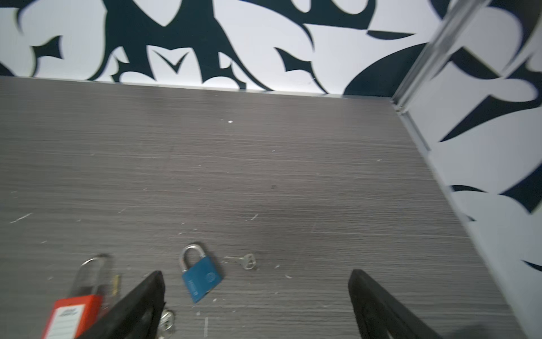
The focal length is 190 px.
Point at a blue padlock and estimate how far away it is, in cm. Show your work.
Pixel: (202, 278)
Edges: (184, 248), (208, 291)
Apparent span = sqrt((208 - 184)**2 + (291 - 248)**2) = 49 px
Actual span ~ 6.3 cm
Distance from the camera = focal length * actual span / apparent span = 190 * 6.3 / 49 = 24.4 cm
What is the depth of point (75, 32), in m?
0.441
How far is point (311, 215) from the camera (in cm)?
29.9
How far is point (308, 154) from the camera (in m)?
0.371
